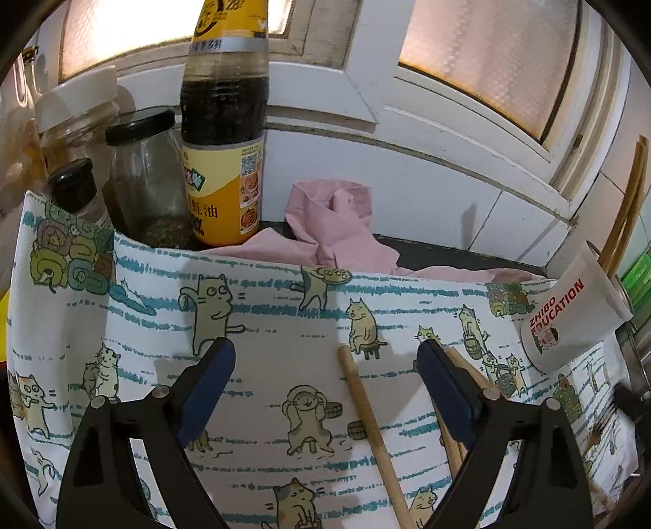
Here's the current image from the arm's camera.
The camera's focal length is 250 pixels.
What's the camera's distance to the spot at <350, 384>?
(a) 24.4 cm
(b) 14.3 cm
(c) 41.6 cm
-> b
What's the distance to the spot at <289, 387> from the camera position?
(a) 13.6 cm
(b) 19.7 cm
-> a
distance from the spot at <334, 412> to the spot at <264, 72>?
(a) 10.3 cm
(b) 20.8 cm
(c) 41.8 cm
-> b
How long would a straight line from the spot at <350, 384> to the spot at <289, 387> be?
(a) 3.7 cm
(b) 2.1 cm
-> a
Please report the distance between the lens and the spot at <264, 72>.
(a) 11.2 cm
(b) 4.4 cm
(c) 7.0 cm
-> a
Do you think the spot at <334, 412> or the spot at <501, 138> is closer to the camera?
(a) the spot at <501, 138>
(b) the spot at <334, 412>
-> b
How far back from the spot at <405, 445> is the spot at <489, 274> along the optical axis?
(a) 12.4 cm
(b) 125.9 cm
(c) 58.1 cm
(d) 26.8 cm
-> a
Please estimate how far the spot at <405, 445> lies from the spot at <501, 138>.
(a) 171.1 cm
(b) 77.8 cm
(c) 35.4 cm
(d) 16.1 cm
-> c
